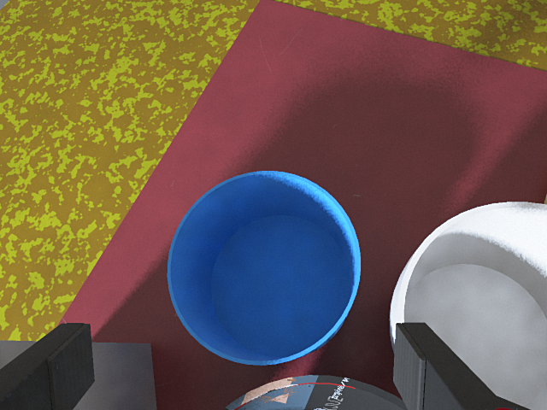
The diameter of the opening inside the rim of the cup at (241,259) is 4 in.
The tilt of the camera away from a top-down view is 22 degrees.
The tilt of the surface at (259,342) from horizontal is 0 degrees.
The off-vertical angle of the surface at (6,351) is 0 degrees.
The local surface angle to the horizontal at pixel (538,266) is 79 degrees.
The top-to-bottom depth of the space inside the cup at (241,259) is 3 in.
